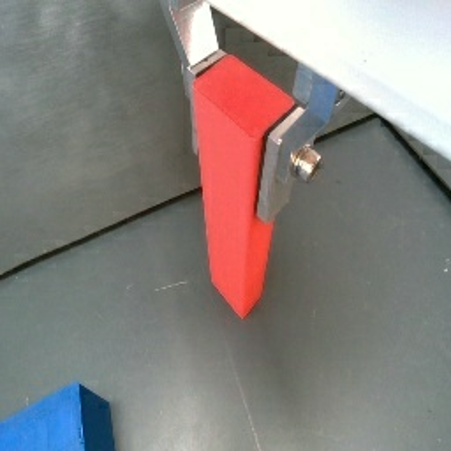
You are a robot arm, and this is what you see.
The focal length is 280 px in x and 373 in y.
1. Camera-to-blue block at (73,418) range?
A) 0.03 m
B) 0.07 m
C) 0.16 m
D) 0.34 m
C
